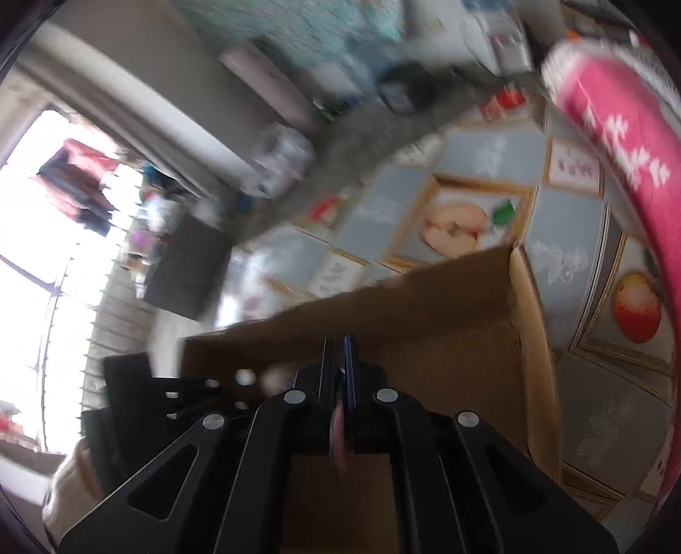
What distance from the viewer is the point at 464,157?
253mm

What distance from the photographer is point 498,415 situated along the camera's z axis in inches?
5.85

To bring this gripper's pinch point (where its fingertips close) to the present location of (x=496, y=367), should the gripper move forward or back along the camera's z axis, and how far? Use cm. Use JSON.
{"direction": "forward", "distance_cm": 3.5}

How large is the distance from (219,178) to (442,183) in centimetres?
162.3

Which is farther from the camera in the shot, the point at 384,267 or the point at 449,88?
the point at 449,88

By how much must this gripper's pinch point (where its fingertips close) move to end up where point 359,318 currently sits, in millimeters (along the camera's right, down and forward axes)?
(14, -15, 47)

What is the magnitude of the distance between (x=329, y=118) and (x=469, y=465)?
1767 millimetres

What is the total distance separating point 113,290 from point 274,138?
6.165 ft

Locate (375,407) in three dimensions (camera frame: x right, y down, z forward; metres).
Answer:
(0.012, 0.038, 0.076)

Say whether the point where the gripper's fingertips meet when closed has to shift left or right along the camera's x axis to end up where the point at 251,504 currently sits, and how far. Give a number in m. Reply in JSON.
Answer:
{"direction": "left", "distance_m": 0.019}

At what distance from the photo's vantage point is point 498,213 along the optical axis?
20.8 cm

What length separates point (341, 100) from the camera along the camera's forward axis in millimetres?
1422

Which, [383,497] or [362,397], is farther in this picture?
[383,497]

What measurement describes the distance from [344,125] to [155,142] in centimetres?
112.3

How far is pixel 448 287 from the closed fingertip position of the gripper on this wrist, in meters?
0.070

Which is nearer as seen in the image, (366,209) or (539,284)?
(539,284)

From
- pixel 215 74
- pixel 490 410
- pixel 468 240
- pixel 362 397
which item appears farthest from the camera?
pixel 215 74

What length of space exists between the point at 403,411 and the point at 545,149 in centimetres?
27.8

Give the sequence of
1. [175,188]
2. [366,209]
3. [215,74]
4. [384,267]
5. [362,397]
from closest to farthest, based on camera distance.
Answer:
[362,397]
[384,267]
[366,209]
[215,74]
[175,188]

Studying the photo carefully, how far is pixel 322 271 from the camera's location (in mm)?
320

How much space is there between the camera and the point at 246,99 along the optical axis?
4.209 feet

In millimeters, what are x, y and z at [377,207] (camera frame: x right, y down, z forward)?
(48, -96, 311)

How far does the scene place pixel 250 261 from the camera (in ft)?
1.382

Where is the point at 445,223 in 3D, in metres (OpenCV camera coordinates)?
(0.109, -0.064, 0.247)

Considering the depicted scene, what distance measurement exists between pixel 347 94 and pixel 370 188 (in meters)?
1.527

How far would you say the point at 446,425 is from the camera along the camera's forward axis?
0.069 m

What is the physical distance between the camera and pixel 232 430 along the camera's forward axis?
0.066 meters
